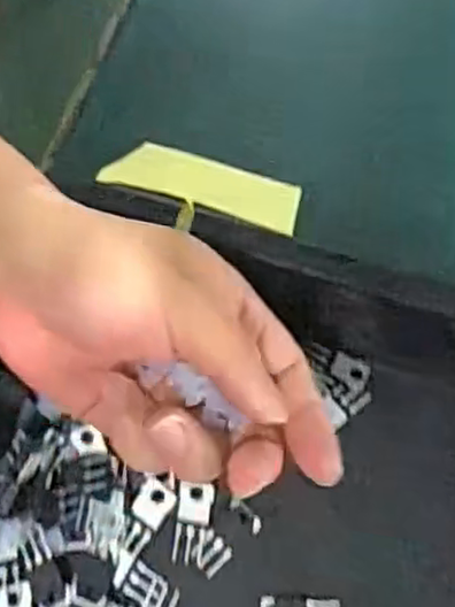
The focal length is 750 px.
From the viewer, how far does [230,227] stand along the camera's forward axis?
0.342m

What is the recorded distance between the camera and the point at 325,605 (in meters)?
0.360

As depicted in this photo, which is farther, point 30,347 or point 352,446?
point 352,446

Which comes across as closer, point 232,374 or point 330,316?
point 232,374

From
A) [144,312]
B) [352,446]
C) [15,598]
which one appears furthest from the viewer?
[352,446]

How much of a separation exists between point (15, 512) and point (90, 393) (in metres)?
0.098

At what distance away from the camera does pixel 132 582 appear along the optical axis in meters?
0.351

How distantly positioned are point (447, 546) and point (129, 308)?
0.197m

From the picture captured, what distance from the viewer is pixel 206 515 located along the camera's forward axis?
1.194 ft

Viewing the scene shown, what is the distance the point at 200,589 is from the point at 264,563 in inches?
1.21

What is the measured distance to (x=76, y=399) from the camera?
290mm

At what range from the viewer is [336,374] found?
388 mm

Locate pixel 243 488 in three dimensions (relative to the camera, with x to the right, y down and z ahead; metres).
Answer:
(0.004, 0.063, 0.282)

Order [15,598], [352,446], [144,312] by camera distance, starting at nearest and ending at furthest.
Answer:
[144,312] < [15,598] < [352,446]

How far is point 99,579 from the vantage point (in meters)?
0.347

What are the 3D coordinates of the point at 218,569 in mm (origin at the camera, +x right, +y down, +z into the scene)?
(-6, 115, 359)

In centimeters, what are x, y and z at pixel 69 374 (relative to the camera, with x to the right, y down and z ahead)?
(-6.0, 2.6, 28.5)

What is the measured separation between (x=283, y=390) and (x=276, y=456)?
0.026 meters

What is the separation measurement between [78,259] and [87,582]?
0.159 metres

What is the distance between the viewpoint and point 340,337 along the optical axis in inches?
15.47

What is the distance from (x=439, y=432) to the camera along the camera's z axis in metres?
0.389

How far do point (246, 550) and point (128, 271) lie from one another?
0.525ft

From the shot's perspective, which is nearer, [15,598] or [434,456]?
[15,598]
